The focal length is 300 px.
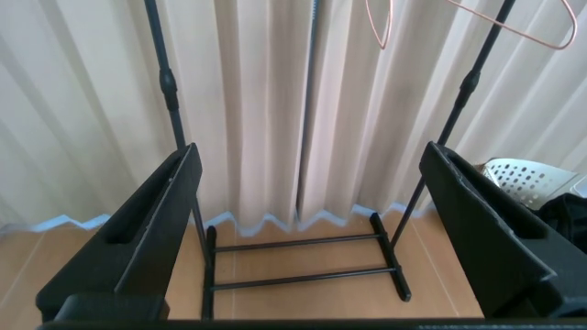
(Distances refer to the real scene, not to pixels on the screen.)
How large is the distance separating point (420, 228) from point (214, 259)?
0.957 metres

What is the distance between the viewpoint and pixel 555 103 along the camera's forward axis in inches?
43.16

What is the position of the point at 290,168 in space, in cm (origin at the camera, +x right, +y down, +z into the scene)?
(0.4, 1.4, 113.6)

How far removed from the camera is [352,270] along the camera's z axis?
1.233 m

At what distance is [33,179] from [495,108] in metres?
1.774

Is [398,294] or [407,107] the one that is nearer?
[407,107]

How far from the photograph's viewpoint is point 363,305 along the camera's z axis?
3.756ft

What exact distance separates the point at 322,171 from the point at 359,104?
328 mm

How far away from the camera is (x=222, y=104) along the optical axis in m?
0.973

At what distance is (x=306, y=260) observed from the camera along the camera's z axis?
1.275 metres

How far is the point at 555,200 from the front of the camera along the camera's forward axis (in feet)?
3.514

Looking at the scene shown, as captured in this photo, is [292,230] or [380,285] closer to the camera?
[380,285]

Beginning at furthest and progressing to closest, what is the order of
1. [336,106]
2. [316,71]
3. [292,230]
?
[292,230] > [336,106] > [316,71]

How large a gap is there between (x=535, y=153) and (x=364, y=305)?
0.987 m

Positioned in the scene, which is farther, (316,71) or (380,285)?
(380,285)

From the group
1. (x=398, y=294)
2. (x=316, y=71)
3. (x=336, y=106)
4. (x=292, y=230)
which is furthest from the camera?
(x=292, y=230)

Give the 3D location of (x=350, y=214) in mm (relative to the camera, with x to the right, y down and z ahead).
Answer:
(302, 247, 1466)

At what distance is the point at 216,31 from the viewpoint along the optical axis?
81.4 centimetres

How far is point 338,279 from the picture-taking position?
122.1cm

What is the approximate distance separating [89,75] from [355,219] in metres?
1.188

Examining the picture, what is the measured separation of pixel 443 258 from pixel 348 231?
426 millimetres

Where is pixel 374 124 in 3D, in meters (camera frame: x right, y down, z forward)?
(0.321, -0.152, 1.127)

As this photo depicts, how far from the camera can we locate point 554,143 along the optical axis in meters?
1.250
